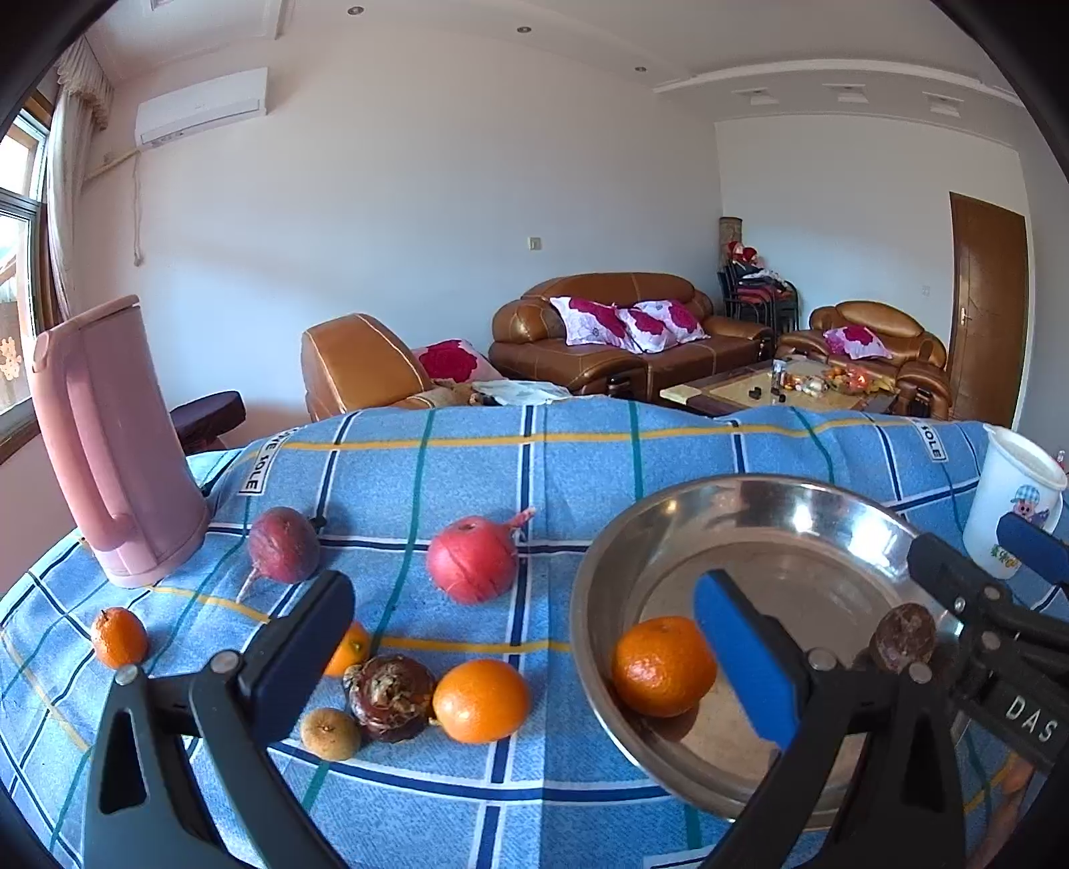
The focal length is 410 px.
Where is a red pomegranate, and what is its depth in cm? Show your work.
Position in the image: (471, 559)
Opposite edges: (426, 566), (517, 554)
Apparent size = √((517 - 426)² + (566 - 554)²) = 92 px
True size ≈ 5.0 cm
Depth = focal length × true size / apparent size = 410 × 5.0 / 92 = 22.3 cm
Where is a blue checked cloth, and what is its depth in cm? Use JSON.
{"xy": [574, 461], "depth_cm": 28.3}
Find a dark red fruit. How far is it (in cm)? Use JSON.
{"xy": [284, 544], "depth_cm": 22.3}
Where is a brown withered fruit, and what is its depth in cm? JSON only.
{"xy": [390, 696], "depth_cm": 14.3}
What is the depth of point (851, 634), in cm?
16.0
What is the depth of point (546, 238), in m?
2.607
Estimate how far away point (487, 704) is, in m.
0.139
